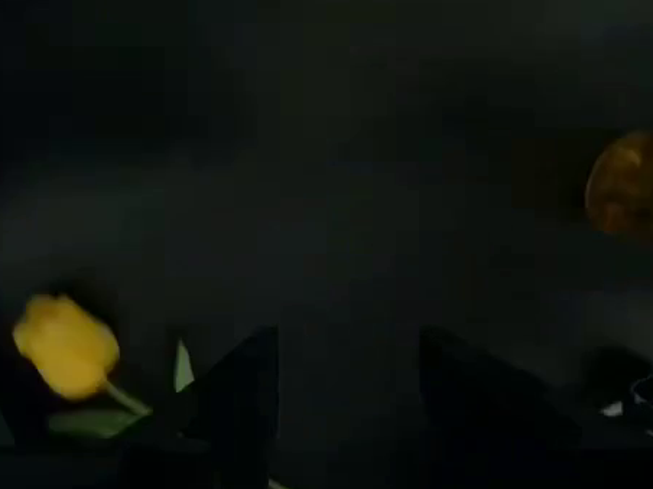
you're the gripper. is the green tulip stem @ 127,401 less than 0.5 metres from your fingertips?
Yes.

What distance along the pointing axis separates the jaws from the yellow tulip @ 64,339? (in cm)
10.8 centimetres.

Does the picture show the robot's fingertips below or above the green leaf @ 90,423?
Above.

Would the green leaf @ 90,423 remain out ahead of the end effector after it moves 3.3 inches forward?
Yes.

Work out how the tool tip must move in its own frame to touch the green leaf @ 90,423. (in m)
Left by 0.139 metres, then down by 0.128 metres, then forward by 0.130 metres.

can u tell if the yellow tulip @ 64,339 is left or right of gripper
Left.

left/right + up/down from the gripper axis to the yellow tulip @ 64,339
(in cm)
Left by 13.1 centimetres, then down by 5.9 centimetres.

